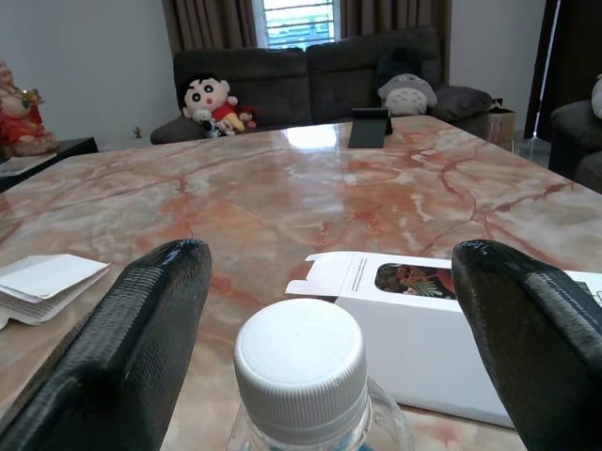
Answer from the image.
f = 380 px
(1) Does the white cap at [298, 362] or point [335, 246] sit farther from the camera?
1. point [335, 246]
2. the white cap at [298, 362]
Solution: 1
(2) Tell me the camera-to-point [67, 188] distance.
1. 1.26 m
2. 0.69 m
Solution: 2
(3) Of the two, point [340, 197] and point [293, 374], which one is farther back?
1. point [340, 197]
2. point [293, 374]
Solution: 1
